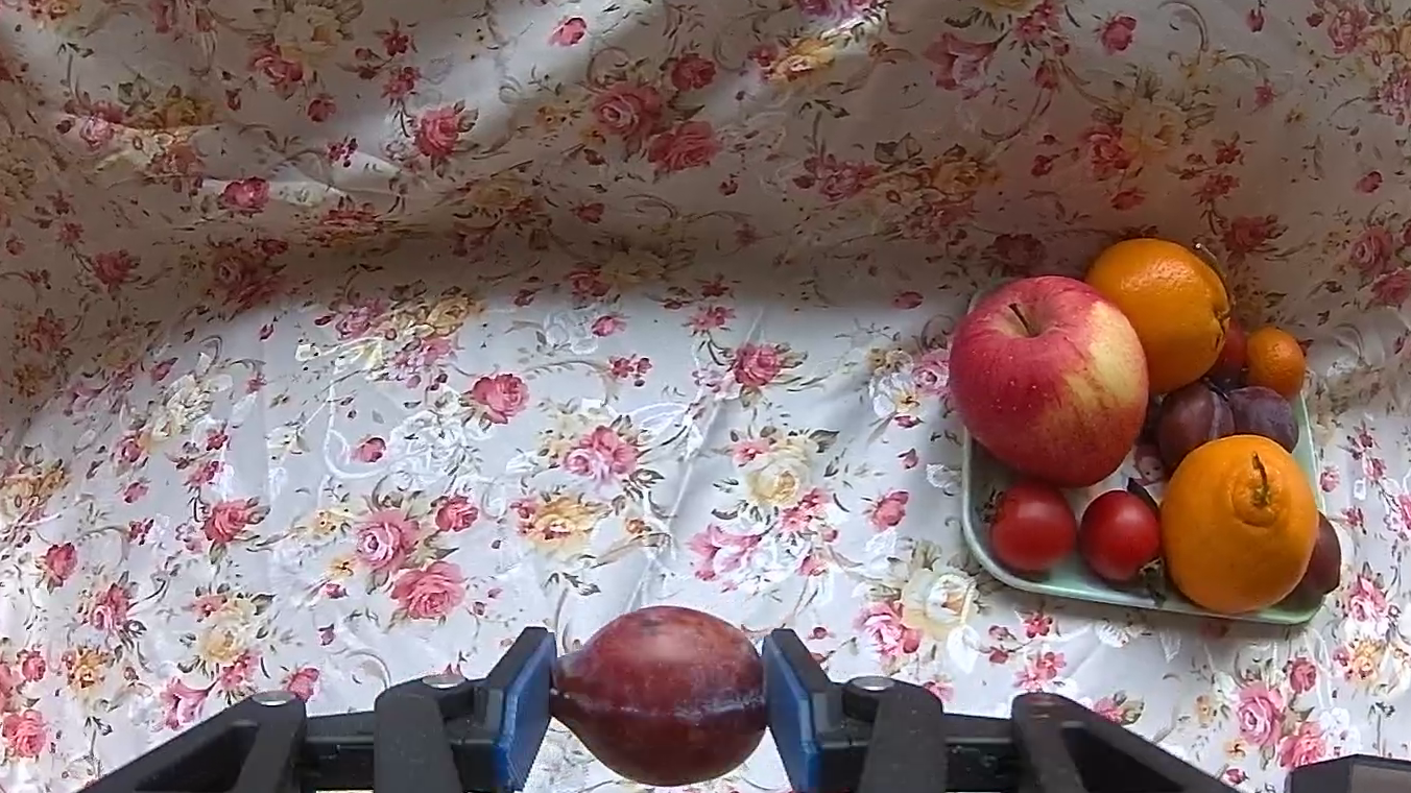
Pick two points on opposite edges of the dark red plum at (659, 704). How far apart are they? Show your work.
True size ~ 3.3 cm
Opposite edges: (659, 606), (659, 785)
Apparent size = 785 - 606 = 179 px
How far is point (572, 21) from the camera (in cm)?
26.0
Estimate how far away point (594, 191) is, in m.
0.325
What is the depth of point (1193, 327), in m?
0.249
